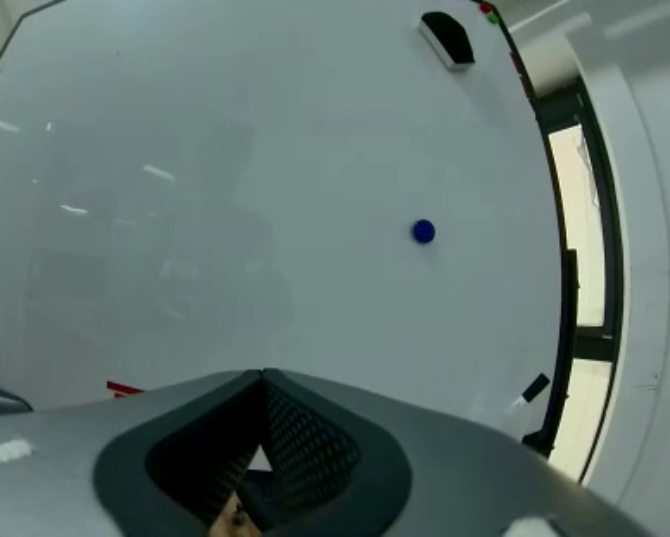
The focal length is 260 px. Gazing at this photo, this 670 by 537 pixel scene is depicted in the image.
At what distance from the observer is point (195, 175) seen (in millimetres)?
281

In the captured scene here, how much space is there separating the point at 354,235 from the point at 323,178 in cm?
8.1

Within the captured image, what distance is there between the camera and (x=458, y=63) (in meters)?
0.357

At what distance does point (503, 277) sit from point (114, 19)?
79.7 centimetres

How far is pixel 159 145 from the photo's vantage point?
0.269 m

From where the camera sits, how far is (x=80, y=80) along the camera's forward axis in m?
0.230

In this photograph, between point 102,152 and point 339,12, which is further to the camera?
point 339,12

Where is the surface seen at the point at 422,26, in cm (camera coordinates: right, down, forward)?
(18.1, -41.0, 35.8)

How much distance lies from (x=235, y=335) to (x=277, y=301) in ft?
0.212

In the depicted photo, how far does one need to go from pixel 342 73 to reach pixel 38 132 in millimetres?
511

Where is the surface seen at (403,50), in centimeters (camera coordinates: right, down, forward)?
(13.2, -34.7, 35.5)

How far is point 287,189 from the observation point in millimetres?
307

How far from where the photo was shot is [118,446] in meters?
0.041

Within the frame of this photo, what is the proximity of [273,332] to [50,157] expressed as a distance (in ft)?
1.422

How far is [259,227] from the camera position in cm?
29.9

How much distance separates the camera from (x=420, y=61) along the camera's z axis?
0.361 metres

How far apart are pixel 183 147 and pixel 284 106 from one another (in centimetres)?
14.8

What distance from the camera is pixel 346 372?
31.8 cm

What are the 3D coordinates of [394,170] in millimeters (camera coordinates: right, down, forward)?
(83, -128, 340)

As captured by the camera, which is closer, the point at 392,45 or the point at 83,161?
the point at 83,161
